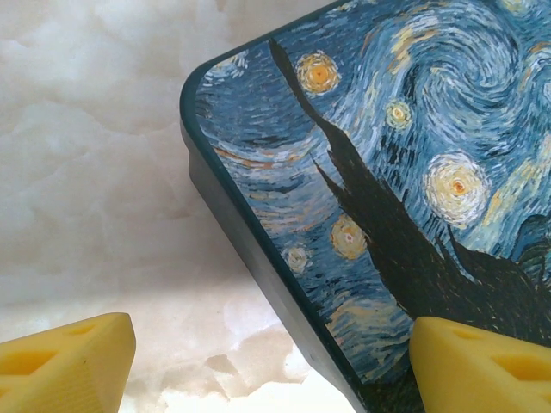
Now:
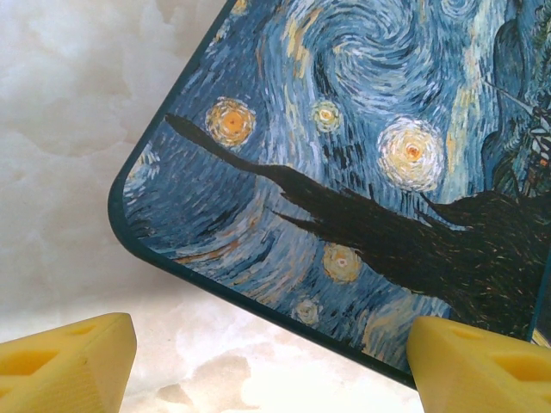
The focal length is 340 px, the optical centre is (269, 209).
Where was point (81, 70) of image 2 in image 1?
[143, 55]
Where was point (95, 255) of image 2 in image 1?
[152, 229]
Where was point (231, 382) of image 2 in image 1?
[274, 355]
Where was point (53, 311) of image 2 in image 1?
[113, 279]
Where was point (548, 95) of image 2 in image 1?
out of view
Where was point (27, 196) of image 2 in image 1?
[92, 171]
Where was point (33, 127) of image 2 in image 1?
[98, 106]
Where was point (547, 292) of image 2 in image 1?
out of view
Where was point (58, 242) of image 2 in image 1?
[118, 215]
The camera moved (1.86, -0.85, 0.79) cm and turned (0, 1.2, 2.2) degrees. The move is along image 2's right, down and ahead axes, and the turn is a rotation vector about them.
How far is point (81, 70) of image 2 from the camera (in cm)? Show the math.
Match in image 1: (143, 55)
Lens distortion: small
Without the rotation = (143, 55) rotated by (0, -1.2, -2.2) degrees = (129, 59)
Disparity in x = 129 − 81 = 48 px
Pixels from centre = 129 − 269 = -140 px
Depth = (focal length × move right − pixels from centre × move ahead) / disparity = (340 × 1.86 − (-140) × 0.79) / 48 = (632.4 − (-110.6)) / 48 = 743 / 48 = 15.5 cm
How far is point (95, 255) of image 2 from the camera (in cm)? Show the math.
Match in image 1: (152, 229)
Lens distortion: small
Without the rotation = (152, 229) rotated by (0, -1.2, -2.2) degrees = (145, 234)
Disparity in x = 145 − 95 = 50 px
Pixels from centre = 145 − 269 = -124 px
Depth = (focal length × move right − pixels from centre × move ahead) / disparity = (340 × 1.86 − (-124) × 0.79) / 50 = (632.4 − (-97.96)) / 50 = 730.36 / 50 = 14.6 cm
